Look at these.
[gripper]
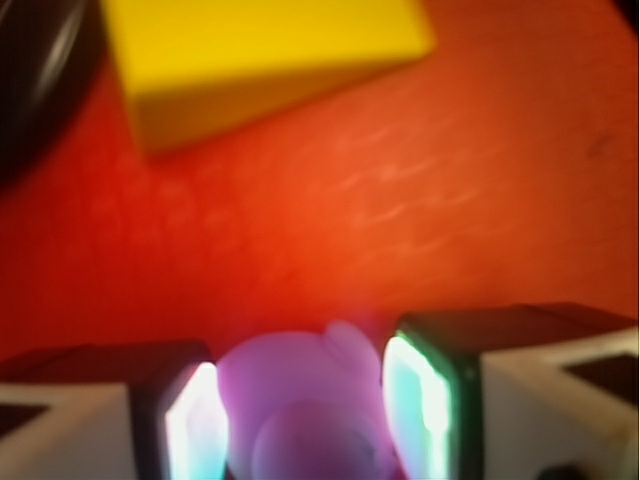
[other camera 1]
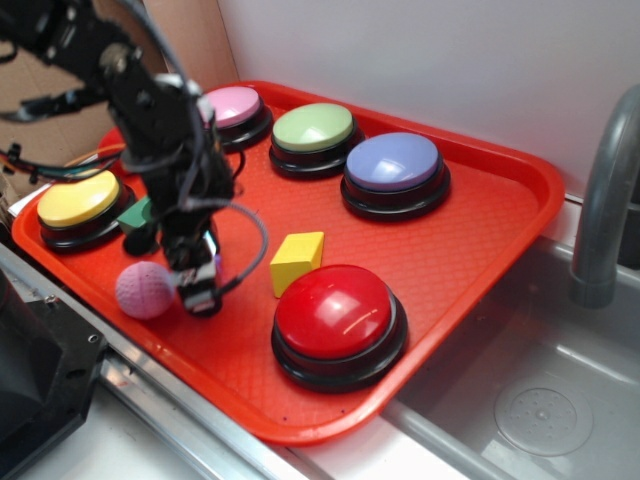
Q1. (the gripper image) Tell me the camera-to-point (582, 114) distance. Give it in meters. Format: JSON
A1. {"answer_m": 0.091}

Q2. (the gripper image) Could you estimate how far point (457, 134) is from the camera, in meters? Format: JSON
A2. {"answer_m": 0.088}

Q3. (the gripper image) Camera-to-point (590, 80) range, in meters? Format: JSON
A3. {"answer_m": 0.091}

